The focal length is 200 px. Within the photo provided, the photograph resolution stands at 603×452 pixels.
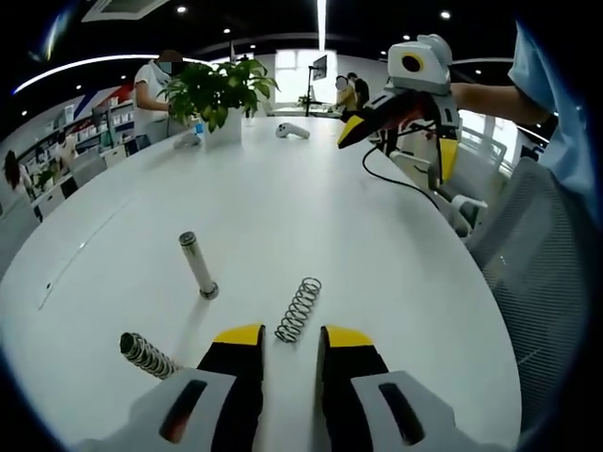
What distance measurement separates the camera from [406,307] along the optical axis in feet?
0.447

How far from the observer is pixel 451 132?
141 millimetres

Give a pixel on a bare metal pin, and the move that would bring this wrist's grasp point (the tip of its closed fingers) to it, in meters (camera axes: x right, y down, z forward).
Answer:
(199,266), offset (-0.071, -0.036, 0.010)

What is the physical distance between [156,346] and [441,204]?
1.194 metres

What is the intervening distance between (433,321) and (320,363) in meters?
0.098

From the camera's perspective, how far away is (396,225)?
0.746 feet

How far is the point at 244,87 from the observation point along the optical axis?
48.8 cm

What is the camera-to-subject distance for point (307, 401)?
0.085 metres

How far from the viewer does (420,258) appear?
18.1cm

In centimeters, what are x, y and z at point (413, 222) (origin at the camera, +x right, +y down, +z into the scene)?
(15.7, -1.5, 23.5)

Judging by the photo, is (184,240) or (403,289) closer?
(184,240)

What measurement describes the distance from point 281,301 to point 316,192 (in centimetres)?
18.9

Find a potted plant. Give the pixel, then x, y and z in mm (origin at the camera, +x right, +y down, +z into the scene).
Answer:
(221,94), at (-227, -422, 462)

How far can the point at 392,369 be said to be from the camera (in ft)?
0.320

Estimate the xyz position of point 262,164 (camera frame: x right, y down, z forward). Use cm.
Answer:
(-7.3, -14.8, 39.9)

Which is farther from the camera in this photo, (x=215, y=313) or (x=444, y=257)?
(x=444, y=257)

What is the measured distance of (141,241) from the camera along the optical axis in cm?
19.4

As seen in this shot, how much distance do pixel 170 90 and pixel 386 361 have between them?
771 mm

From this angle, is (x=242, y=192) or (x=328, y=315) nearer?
(x=328, y=315)
